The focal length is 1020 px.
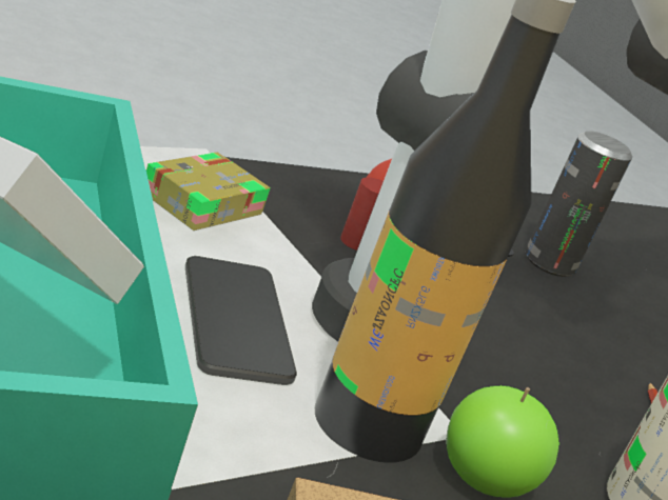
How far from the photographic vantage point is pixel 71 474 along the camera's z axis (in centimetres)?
52.1

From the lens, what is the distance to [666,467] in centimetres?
63.7

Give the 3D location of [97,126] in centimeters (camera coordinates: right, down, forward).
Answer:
(-18.9, -9.9, 81.7)

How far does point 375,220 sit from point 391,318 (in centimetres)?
14.6

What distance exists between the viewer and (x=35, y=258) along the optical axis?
1.952 feet

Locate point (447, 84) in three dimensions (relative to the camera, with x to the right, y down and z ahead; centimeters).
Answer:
(7.4, -10.9, 67.0)

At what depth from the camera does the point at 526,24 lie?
54.0cm

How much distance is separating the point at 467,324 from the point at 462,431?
72mm

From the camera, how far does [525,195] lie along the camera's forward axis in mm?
577

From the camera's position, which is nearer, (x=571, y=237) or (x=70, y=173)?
(x=70, y=173)

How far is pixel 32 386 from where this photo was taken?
49.0 cm

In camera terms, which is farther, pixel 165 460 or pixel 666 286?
pixel 666 286

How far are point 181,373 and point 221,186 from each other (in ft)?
1.105

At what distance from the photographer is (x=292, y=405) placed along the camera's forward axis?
66.9cm

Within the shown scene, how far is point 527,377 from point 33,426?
0.421 meters

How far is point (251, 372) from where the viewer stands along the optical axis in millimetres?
674

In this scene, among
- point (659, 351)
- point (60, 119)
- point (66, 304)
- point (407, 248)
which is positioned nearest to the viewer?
point (407, 248)
